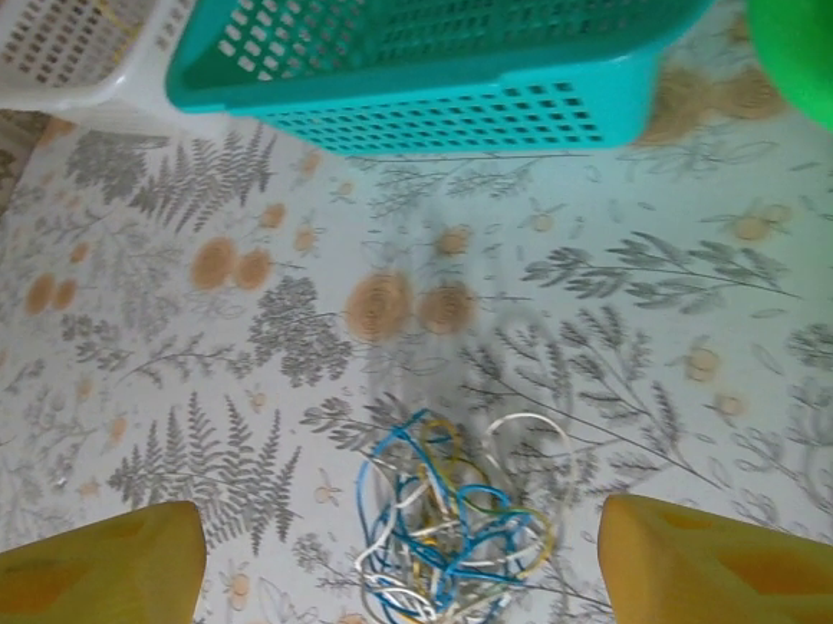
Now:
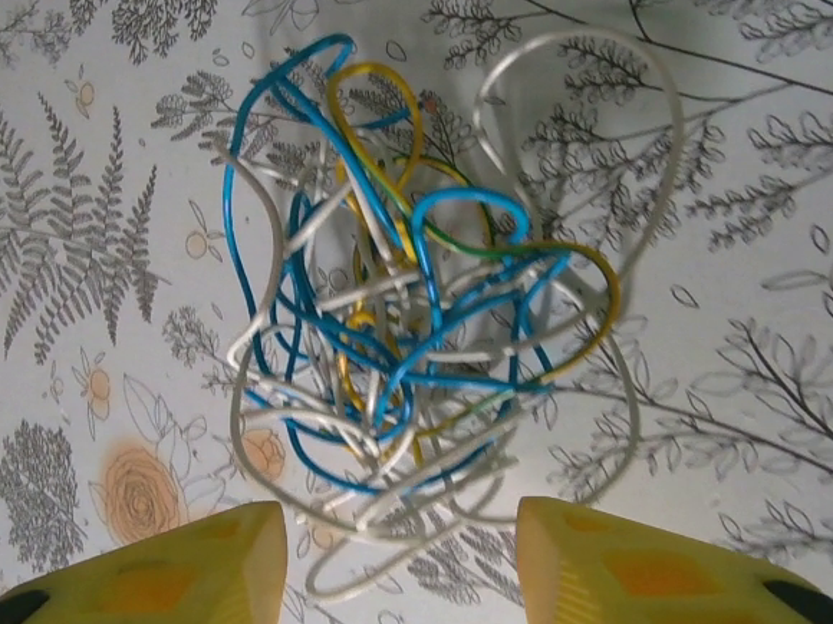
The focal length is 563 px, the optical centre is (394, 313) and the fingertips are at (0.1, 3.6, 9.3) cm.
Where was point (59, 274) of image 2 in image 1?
[221, 507]
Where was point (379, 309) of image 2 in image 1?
[438, 537]
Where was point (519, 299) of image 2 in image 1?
[507, 535]
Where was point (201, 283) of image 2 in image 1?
[323, 518]
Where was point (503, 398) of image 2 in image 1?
[501, 586]
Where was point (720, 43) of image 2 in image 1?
[591, 417]
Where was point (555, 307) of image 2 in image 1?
[526, 540]
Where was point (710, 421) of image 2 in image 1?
[606, 605]
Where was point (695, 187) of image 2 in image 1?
[587, 482]
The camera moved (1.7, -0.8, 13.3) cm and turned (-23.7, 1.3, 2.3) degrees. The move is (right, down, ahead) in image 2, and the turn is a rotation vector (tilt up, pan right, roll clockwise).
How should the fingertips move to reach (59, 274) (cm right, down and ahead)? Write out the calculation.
Same point in image 1: (221, 507)
Lens distortion: small
With the camera's turn undone = (221, 507) rotated by (23.7, -1.3, -2.3) degrees = (220, 274)
Disparity in x = 220 − 59 = 161 px
Pixels from centre = 220 − 394 = -174 px
Depth = (focal length × move right − pixels from centre × move ahead) ÷ disparity = (563 × 1.7 − (-174) × 13.3) ÷ 161 = (957.1 − (-2314.2)) ÷ 161 = 3271.3 ÷ 161 = 20.3 cm
Right of the camera = (x − centre x) × depth ÷ focal length = (59 − 394) × 20.3 ÷ 563 = -12.1 cm
Down from the camera = (y − centre y) × depth ÷ focal length = (274 − 313) × 20.3 ÷ 563 = -1.4 cm
From the fingertips = (right, down, depth) − fingertips = (-12.1, -1.4, 20.3) − (0.1, 3.6, 9.3) = (-12.2, -5.0, 11.0) cm
Between the fingers? no
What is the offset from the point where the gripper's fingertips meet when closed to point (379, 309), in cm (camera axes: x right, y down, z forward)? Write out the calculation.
Same point in image 1: (438, 537)
Lens distortion: small
With the camera's turn undone = (438, 537) rotated by (23.7, -1.3, -2.3) degrees = (426, 292)
Disparity in x = 426 − 379 = 47 px
Pixels from centre = 426 − 394 = 32 px
Depth = (focal length × move right − pixels from centre × move ahead) ÷ disparity = (563 × 1.7 − 32 × 13.3) ÷ 47 = (957.1 − 425.6) ÷ 47 = 531.5 ÷ 47 = 11.3 cm
Right of the camera = (x − centre x) × depth ÷ focal length = (379 − 394) × 11.3 ÷ 563 = -0.3 cm
Down from the camera = (y − centre y) × depth ÷ focal length = (309 − 313) × 11.3 ÷ 563 = -0.1 cm
From the fingertips = (right, down, depth) − fingertips = (-0.3, -0.1, 11.3) − (0.1, 3.6, 9.3) = (-0.4, -3.7, 2.0) cm
Between the fingers? no
